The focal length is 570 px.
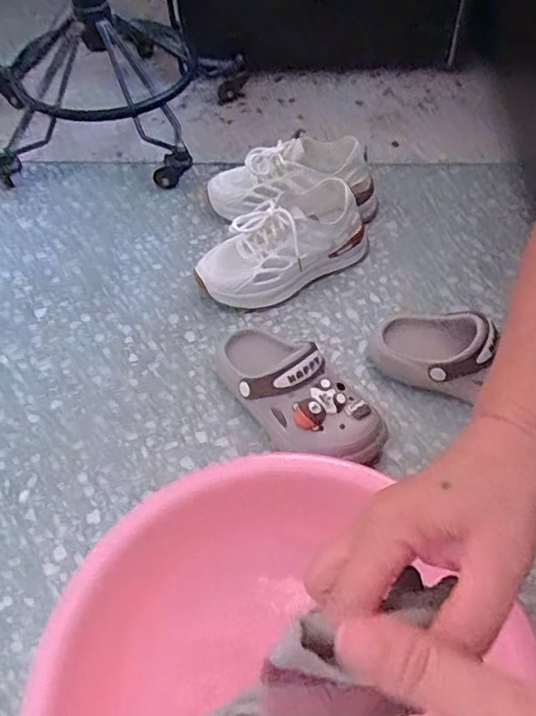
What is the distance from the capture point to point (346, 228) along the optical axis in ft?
2.307

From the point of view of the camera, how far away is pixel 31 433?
0.611 m

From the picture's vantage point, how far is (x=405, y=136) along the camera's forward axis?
3.047 feet

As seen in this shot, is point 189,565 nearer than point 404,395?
Yes

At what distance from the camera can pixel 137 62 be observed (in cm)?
93.5

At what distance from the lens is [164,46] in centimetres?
95.1

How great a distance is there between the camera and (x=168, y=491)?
0.457 m

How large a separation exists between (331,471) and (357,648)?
0.997ft

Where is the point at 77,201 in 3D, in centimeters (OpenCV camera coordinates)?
(-28.9, -23.7, 85.7)

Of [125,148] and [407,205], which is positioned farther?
[125,148]

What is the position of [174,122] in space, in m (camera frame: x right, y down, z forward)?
(-0.144, -0.363, 0.871)

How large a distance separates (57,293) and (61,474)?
0.270 meters

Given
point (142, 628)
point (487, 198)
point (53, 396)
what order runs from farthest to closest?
point (487, 198) > point (53, 396) > point (142, 628)

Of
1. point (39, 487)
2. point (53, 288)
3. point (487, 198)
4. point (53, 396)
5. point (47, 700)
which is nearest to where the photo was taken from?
point (47, 700)

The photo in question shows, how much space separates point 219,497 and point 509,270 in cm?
49.2

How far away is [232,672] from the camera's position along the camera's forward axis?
44.1 cm

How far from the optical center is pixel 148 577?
1.447ft

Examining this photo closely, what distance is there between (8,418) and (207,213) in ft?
1.311

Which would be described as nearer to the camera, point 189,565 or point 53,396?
point 189,565

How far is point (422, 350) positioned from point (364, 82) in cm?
66.4

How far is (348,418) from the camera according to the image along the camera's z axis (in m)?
0.544

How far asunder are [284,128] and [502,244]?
0.433m

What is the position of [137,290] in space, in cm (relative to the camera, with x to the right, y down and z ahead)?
(-16.8, -8.6, 72.9)
